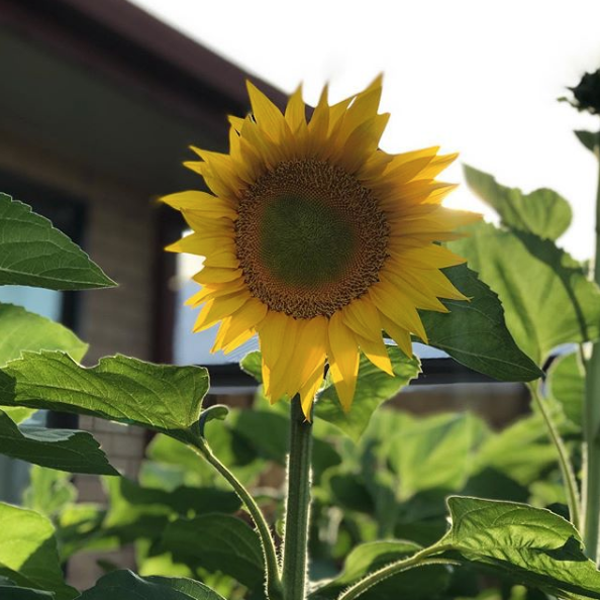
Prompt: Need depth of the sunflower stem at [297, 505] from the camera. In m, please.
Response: I'd say 0.812 m.

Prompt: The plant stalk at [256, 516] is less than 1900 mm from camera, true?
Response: yes

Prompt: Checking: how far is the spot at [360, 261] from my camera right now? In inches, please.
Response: Its depth is about 33.1 in.

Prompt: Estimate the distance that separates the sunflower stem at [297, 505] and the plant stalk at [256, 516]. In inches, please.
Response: They're about 1.2 in apart.

